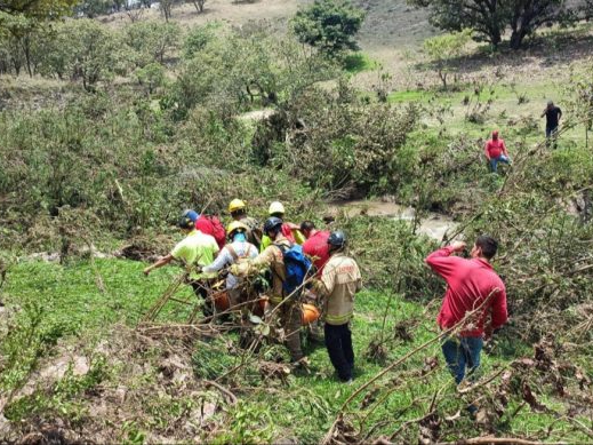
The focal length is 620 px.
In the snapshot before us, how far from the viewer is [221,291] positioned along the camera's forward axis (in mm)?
6254

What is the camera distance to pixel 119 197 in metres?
12.6

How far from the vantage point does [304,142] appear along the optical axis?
53.3 feet

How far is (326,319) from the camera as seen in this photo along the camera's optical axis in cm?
619

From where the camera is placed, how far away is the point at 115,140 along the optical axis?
15.1 m

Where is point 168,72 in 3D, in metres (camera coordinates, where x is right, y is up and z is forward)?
(-7.56, 8.84, 36.42)

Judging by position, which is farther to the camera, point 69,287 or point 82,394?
point 69,287

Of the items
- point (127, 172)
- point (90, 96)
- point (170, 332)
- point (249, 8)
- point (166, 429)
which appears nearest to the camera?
point (166, 429)

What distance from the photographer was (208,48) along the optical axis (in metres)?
29.7

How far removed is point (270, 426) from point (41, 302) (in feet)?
15.1

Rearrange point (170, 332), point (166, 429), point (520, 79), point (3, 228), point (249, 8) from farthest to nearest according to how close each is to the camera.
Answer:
point (249, 8), point (520, 79), point (3, 228), point (170, 332), point (166, 429)

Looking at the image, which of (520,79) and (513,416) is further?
(520,79)

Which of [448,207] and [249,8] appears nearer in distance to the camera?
[448,207]

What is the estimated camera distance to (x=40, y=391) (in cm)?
422

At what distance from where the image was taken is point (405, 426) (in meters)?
4.47

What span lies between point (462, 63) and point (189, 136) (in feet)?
81.6

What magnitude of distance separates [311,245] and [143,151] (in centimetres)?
854

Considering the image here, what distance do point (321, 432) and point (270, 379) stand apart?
2.66ft

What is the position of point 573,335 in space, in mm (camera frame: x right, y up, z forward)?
(3160, -1294, 7183)

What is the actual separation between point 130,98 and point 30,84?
1566cm

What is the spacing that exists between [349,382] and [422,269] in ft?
11.8

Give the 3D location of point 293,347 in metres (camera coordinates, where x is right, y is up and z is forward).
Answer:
(-0.04, -1.33, 6.60)

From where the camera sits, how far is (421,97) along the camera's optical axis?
26239 mm
